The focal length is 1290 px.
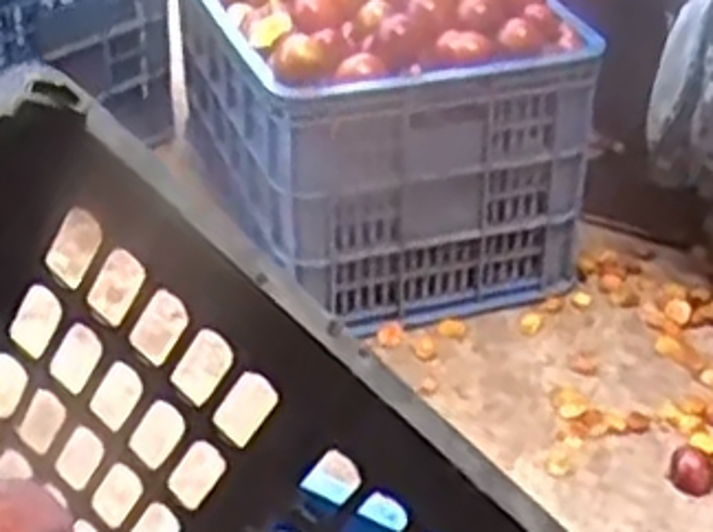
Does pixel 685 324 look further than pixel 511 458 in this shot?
Yes

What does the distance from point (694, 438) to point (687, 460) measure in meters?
0.039

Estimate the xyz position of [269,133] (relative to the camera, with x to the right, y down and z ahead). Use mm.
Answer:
(-90, -137, 1321)

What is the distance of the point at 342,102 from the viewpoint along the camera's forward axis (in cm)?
128.3

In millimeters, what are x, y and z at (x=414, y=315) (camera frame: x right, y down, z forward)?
(66, 55, 1464)

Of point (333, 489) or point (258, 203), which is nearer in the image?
point (333, 489)

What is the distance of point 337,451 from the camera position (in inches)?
20.88

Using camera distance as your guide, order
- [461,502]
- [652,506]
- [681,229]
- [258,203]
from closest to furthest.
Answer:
[461,502], [652,506], [258,203], [681,229]

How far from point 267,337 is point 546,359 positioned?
3.094 ft

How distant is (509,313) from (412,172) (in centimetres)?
21.6

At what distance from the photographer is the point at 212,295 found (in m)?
0.524

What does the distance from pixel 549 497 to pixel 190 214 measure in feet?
2.738

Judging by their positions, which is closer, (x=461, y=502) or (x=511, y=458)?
(x=461, y=502)

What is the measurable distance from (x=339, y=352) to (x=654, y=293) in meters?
1.081

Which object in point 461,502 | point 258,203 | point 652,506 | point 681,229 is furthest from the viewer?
point 681,229

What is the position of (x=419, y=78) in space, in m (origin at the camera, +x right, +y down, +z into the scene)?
(0.065, -0.193, 1.314)

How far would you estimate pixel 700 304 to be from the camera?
151.7cm

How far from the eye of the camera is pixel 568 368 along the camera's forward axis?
1.425m

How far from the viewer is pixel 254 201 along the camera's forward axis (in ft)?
4.699

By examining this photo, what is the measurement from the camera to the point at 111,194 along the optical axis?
1.722ft

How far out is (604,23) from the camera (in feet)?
5.343

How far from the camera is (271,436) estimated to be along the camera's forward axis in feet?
1.801

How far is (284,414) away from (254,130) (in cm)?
84.9
